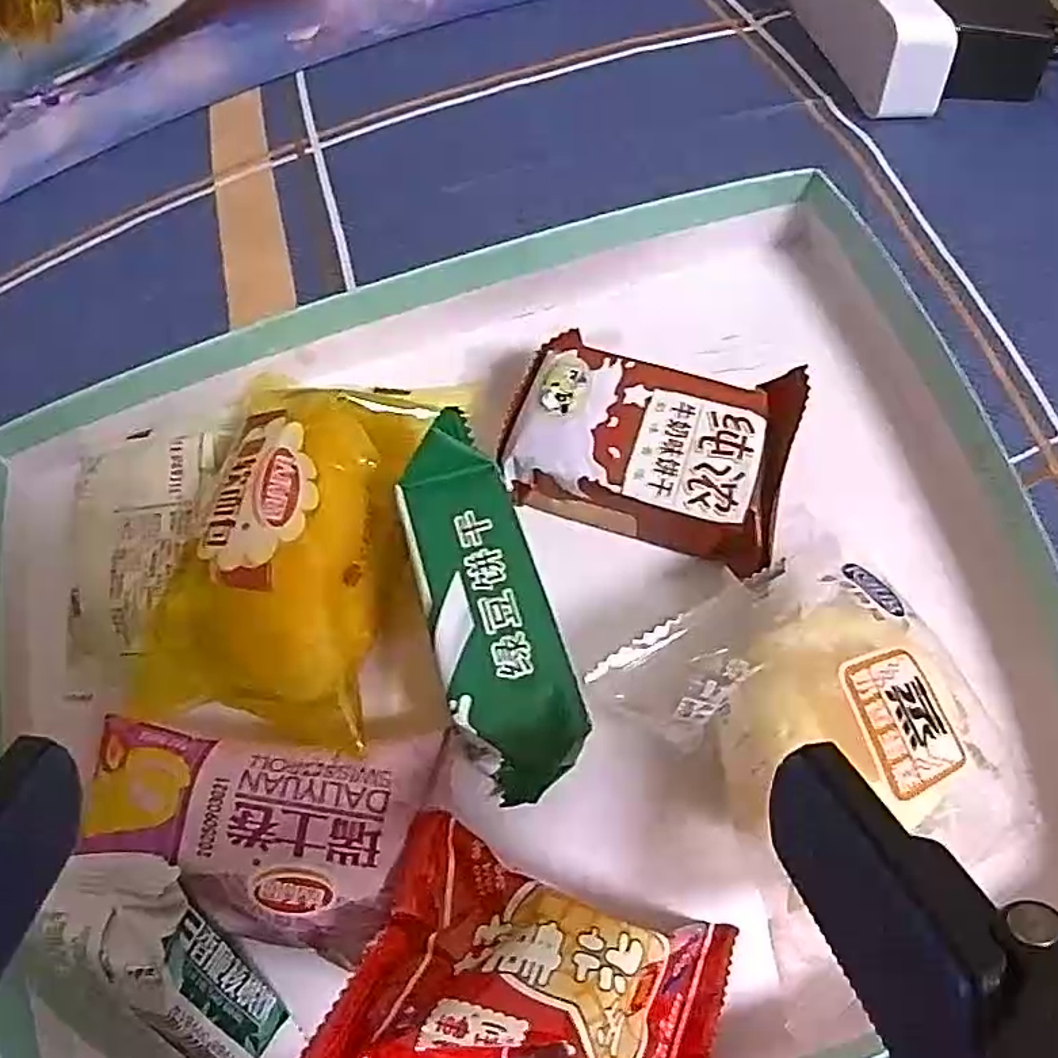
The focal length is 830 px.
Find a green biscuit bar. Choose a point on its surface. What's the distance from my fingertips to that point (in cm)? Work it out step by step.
Where the fingertips would meet: at (424, 727), depth ~ 12.9 cm
Green biscuit bar: at (493, 617), depth ~ 17.6 cm
Ahead = object depth - fingertip depth = 17.6 - 12.9 = 4.7 cm
Right of the fingertips ~ 1.5 cm
Down from the fingertips ~ -1.1 cm
Straight-line distance = sqrt(ahead**2 + right**2 + down**2) = sqrt(4.7**2 + 1.5**2 + (-1.1)**2) = 5.1 cm
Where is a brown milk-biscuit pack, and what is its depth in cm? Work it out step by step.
Location: (656, 461)
Opposite edges: (505, 416), (785, 475)
Span in the image = sqrt((785 - 505)**2 + (475 - 416)**2) = 286 px
Real span ~ 7.5 cm
Depth = focal length * real span / span in the image = 830 * 7.5 / 286 = 21.8 cm
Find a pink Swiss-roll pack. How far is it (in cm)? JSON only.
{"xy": [270, 833], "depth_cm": 17.2}
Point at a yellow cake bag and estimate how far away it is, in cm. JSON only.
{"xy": [290, 576], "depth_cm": 18.6}
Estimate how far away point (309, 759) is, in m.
0.183
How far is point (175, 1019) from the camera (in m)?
0.150
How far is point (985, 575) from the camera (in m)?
0.186
